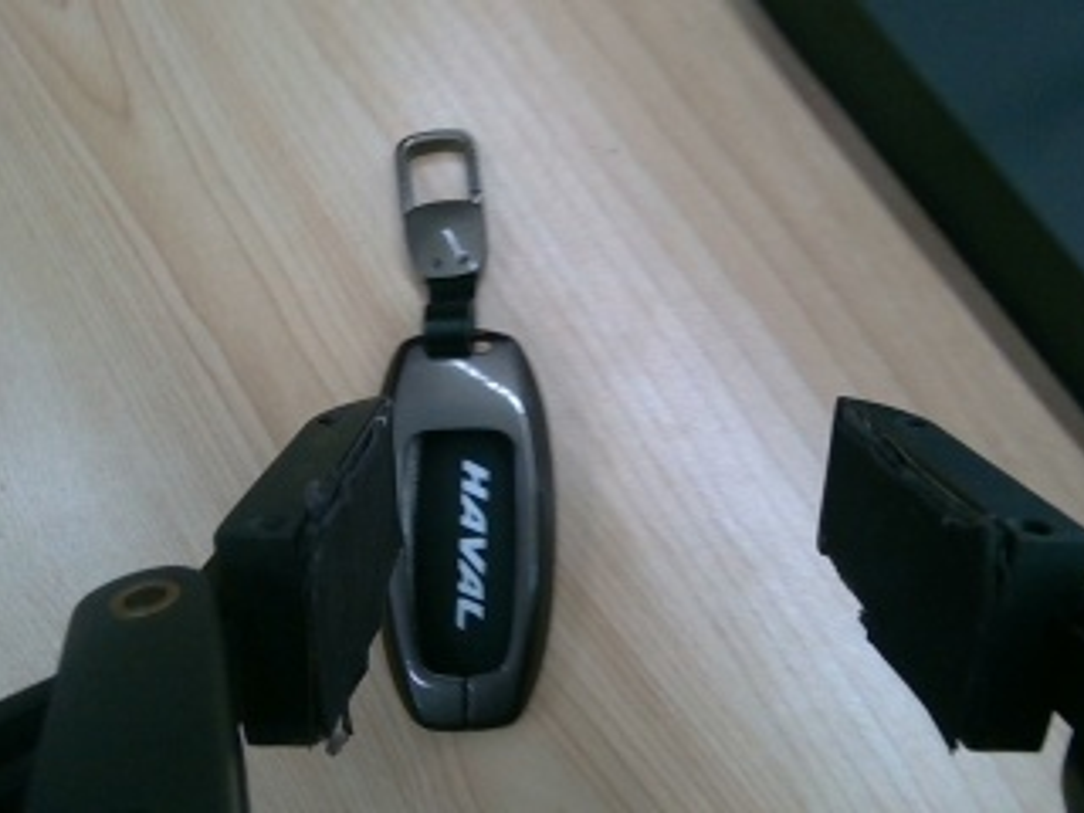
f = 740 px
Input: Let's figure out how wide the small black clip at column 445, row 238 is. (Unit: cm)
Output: 1.9 centimetres.
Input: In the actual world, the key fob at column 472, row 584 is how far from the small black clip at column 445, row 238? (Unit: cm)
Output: 8.4 centimetres.
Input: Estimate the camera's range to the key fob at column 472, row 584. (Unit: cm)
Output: 15.9 centimetres.
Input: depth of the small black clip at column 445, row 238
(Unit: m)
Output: 0.184 metres.
